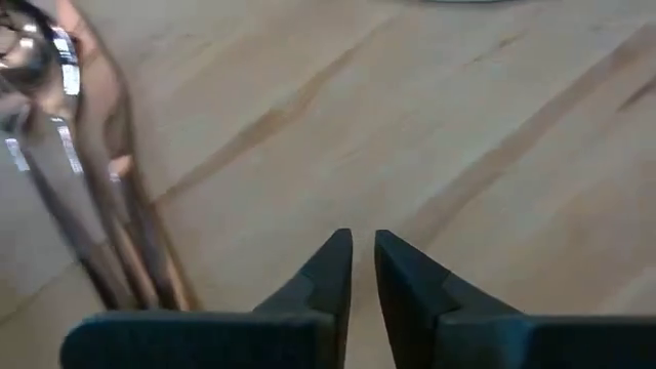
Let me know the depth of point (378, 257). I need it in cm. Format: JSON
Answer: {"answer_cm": 9.6}
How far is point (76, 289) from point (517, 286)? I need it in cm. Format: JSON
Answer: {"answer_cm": 22.7}
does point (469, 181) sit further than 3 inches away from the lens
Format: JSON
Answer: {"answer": true}
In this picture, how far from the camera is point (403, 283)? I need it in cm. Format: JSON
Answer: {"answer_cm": 7.5}
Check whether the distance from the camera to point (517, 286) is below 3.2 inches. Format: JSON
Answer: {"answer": false}
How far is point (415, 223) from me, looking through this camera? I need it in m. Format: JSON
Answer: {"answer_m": 0.170}
